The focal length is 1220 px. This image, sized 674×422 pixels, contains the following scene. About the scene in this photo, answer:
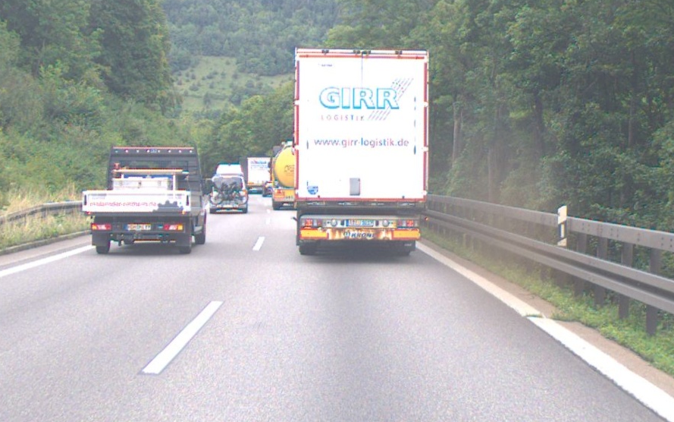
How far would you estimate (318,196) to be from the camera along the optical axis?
22.7 metres

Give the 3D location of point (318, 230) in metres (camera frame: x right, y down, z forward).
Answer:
(-0.35, 0.34, 22.90)

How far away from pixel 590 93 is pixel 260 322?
26648 mm

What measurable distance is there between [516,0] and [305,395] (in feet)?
111

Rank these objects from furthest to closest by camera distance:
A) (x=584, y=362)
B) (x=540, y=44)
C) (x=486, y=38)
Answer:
1. (x=486, y=38)
2. (x=540, y=44)
3. (x=584, y=362)

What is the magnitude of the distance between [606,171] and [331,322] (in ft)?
81.5

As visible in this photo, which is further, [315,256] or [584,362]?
[315,256]

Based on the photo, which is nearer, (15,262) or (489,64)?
(15,262)

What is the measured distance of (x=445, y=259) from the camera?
78.2 ft

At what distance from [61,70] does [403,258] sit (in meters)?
50.8

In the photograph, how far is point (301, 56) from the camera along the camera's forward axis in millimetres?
22627

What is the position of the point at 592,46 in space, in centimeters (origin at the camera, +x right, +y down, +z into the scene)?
(746, -456, 3549)

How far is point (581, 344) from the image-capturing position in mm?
12095

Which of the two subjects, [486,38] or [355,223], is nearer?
[355,223]

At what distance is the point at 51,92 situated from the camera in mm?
70844

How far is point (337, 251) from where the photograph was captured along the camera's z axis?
26.2 metres

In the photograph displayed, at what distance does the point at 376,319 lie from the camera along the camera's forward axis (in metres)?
14.0

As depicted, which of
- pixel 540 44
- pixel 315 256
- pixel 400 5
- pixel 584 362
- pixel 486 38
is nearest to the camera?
pixel 584 362

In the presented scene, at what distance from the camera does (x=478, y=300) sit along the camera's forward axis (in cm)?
1633

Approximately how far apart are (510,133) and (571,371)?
146ft

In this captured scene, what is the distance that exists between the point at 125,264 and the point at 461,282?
6543mm

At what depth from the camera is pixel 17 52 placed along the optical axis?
76.0m

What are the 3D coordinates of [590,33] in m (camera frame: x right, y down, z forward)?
(7.27, -4.84, 34.90)
